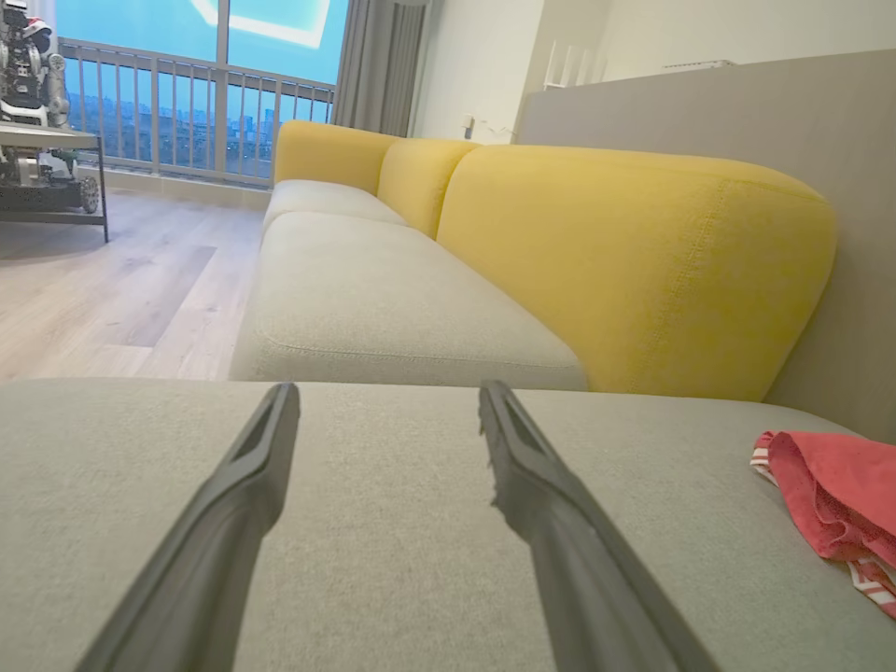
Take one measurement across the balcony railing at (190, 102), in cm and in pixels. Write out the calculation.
Actual size: about 85.5 cm
Edge pixels: (179, 174), (198, 60)
Apparent size = sqrt((198 - 179)^2 + (174 - 60)^2) = 116 px
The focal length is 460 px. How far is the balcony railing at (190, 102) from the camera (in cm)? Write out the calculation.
Distance from the camera = focal length * actual size / apparent size = 460 * 85.5 / 116 = 339.1 cm
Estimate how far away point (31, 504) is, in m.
0.27
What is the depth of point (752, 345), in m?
0.71
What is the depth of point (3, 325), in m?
1.23
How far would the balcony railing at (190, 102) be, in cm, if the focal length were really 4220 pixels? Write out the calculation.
Distance from the camera = focal length * actual size / apparent size = 4220 * 85.5 / 116 = 3110.4 cm
